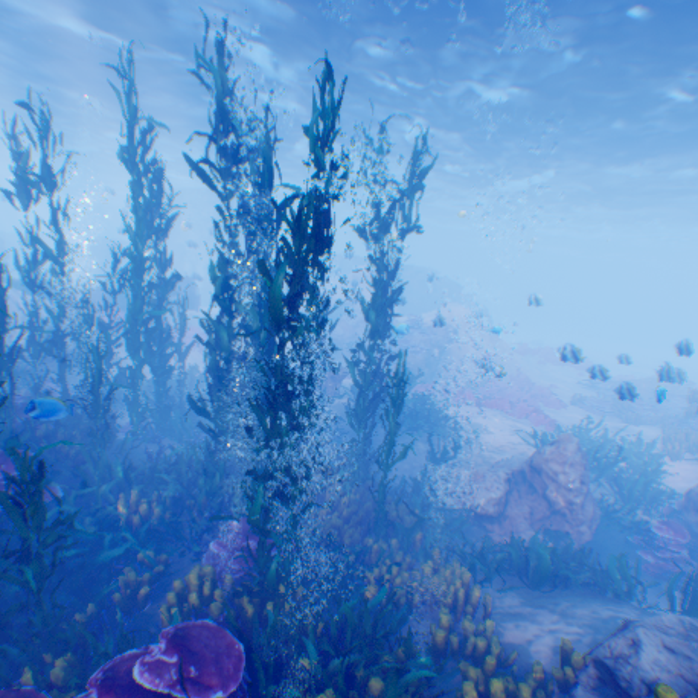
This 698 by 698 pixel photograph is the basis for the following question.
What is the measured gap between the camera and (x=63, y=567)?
715 centimetres

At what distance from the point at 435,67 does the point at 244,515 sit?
17.1 meters

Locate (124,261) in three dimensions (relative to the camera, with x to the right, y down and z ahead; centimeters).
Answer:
(-2122, -797, 4514)

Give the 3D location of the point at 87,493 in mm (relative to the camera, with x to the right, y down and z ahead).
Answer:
(-5242, 2908, 9105)

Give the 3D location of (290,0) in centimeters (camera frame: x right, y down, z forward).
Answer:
(-177, -983, 1495)

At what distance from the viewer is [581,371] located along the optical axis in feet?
114

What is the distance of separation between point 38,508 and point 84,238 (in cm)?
4450

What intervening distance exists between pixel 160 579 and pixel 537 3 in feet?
54.1

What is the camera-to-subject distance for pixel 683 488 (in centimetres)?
1667

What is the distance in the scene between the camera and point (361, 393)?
10.9 meters

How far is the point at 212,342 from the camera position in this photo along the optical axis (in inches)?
367

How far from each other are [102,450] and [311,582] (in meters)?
4.83

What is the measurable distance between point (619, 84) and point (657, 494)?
46.0 feet

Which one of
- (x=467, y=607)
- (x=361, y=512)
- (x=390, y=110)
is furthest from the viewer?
(x=390, y=110)

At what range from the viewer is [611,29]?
15.3 m

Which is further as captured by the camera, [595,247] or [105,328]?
[595,247]

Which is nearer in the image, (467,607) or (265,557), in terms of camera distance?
(265,557)

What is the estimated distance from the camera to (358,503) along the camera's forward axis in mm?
10993

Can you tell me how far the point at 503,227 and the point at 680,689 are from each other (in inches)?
2476

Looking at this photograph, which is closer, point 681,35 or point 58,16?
point 681,35

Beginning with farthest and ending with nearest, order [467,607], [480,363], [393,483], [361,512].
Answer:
[393,483]
[480,363]
[361,512]
[467,607]

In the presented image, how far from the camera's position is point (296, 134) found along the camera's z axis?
96.3ft

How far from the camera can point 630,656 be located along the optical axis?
222 inches
